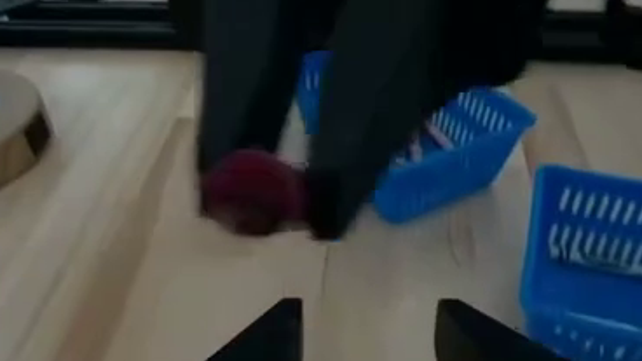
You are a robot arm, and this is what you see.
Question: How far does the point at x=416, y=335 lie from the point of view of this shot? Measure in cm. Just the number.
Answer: 30.1

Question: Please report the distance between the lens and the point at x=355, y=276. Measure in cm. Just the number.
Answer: 33.6

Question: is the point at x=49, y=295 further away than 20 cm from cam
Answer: Yes

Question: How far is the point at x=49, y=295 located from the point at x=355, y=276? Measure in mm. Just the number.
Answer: 182

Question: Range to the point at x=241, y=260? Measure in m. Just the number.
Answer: 0.348

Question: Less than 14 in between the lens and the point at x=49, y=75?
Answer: No

